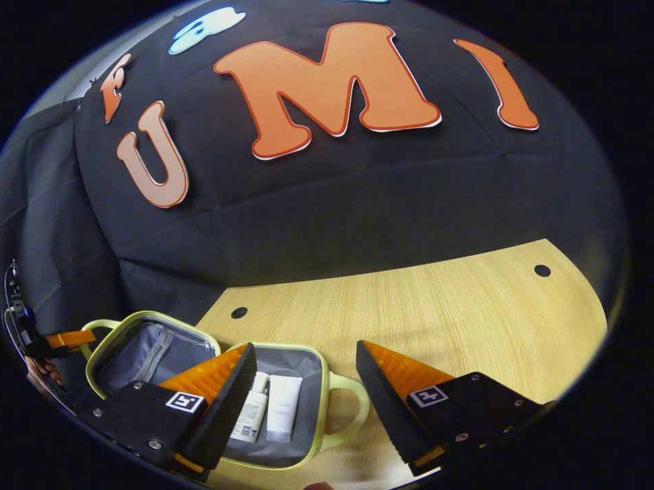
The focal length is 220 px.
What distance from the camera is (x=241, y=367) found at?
0.103 m

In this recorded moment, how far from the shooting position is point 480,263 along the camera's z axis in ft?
1.487

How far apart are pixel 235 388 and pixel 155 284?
0.795m

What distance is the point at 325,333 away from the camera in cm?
41.9

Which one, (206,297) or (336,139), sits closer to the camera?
(336,139)

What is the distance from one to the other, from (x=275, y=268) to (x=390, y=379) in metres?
0.512

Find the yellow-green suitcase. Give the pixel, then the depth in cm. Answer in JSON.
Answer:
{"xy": [337, 407], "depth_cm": 25.0}

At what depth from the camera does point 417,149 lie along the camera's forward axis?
33.4cm

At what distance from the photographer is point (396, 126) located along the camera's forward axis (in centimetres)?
31.3

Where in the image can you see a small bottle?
[251,417]

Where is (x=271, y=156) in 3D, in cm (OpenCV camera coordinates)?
(-10.0, -19.2, 37.3)

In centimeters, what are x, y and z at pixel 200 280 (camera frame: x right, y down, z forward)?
(-41.8, 13.2, 63.2)

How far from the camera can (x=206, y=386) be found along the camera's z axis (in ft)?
0.245

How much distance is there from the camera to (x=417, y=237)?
0.462m

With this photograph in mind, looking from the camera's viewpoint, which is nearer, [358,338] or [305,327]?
[358,338]

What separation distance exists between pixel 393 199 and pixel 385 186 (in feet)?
0.114

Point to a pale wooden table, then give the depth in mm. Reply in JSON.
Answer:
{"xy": [440, 307], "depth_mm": 390}

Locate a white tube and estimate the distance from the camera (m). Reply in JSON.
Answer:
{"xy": [284, 415], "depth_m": 0.237}

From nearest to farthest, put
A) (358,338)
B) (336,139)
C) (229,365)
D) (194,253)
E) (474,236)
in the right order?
1. (229,365)
2. (336,139)
3. (358,338)
4. (474,236)
5. (194,253)

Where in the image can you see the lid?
(150, 348)

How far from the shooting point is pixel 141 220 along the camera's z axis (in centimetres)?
49.3

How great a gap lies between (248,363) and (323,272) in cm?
45.3
